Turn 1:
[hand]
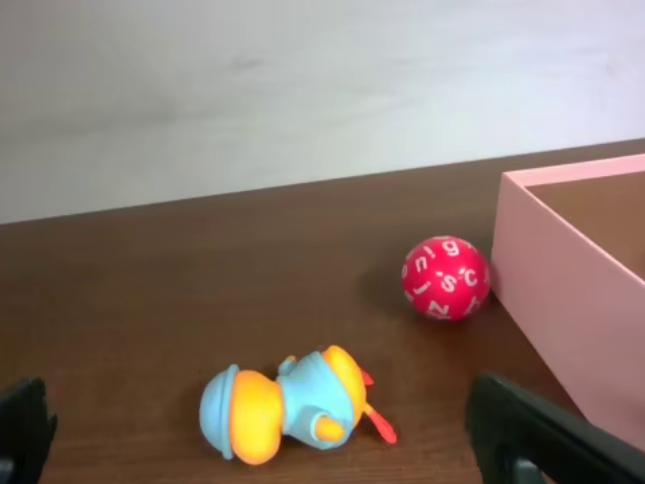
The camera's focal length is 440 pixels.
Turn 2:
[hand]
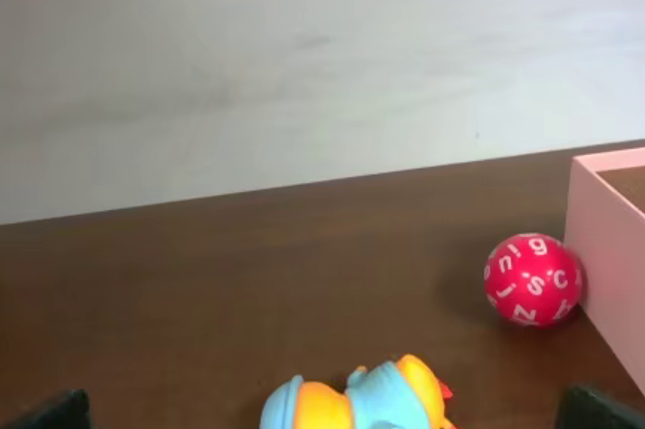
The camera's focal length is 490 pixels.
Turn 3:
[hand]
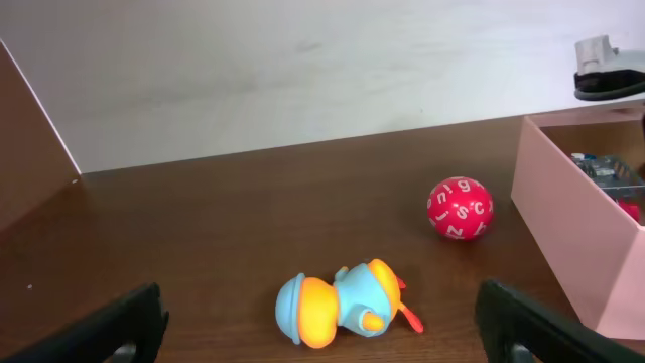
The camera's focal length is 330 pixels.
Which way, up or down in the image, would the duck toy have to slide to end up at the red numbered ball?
up
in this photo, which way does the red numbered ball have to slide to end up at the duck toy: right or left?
left
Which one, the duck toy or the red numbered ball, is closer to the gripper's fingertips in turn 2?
duck toy
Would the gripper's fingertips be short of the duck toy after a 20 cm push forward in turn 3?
no
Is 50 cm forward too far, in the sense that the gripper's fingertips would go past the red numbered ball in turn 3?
yes
